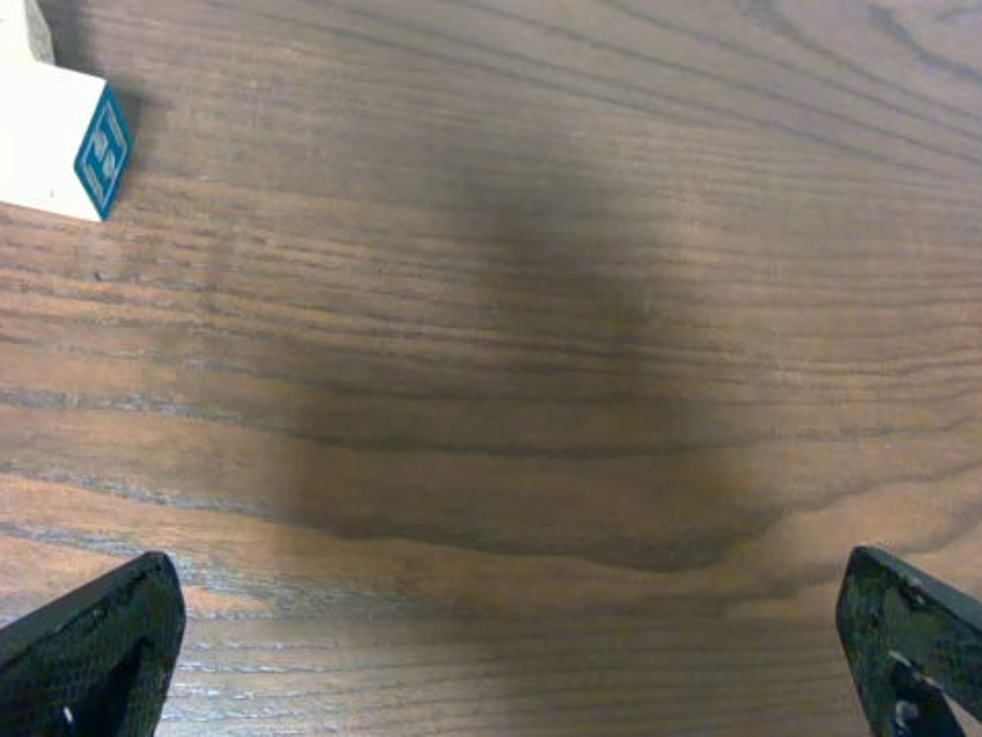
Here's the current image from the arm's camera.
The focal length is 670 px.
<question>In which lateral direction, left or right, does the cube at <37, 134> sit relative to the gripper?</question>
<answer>left</answer>
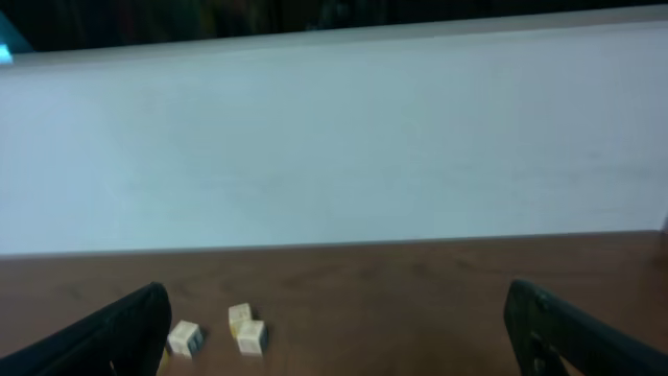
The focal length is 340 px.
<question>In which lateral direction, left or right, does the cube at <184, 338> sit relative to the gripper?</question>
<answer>left</answer>
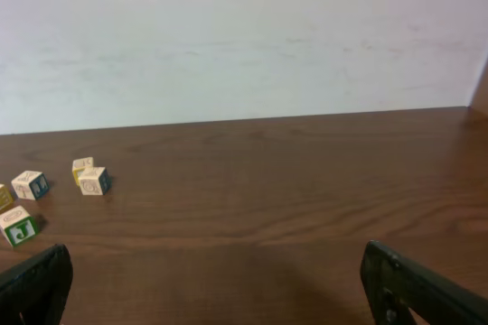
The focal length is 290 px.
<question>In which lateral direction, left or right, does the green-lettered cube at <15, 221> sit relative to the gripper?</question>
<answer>left</answer>
